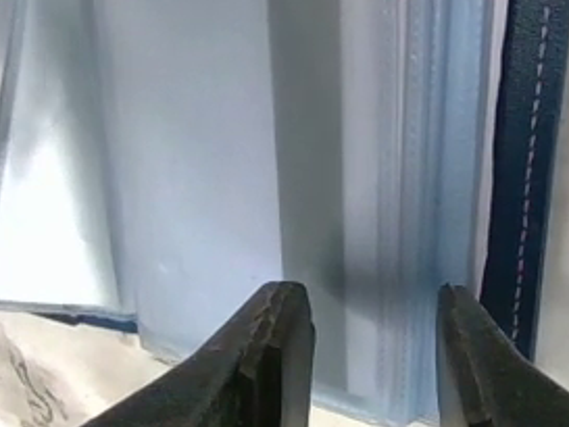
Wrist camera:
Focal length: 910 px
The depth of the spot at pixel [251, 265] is 172 mm.
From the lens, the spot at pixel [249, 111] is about 157 mm away.
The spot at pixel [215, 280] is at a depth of 178 mm.
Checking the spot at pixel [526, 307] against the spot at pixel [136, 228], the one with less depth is the spot at pixel [526, 307].
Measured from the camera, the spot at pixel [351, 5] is 139 mm away.
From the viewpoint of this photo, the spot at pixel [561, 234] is 151 mm away.
